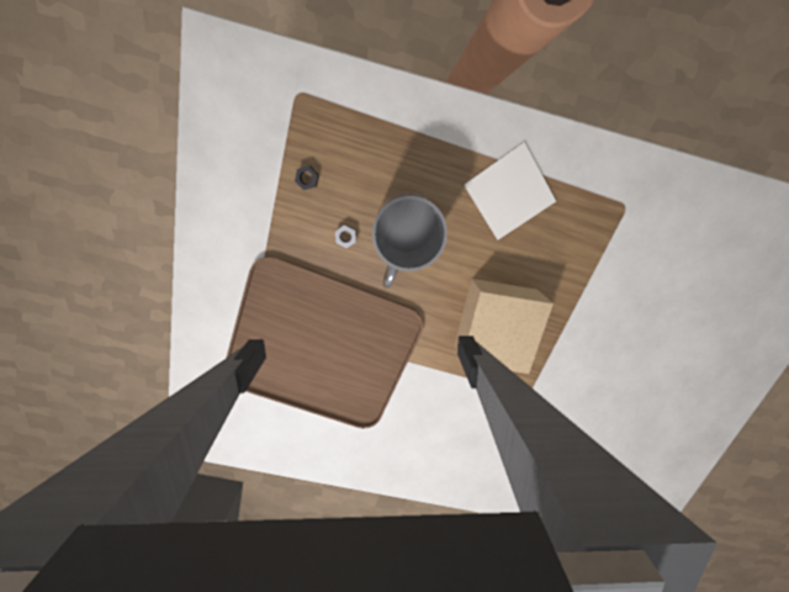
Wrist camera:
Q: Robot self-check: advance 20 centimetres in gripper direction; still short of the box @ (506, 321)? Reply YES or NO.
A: YES
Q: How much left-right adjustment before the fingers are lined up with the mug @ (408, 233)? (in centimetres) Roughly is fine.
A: 4 centimetres right or so.
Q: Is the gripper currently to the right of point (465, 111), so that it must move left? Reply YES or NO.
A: NO
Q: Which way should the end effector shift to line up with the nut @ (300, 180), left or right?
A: Left, I think.
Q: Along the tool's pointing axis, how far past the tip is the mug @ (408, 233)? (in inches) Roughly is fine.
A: Roughly 13 inches.
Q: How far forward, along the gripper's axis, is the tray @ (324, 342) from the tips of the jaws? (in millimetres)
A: Roughly 324 millimetres ahead of the tips.
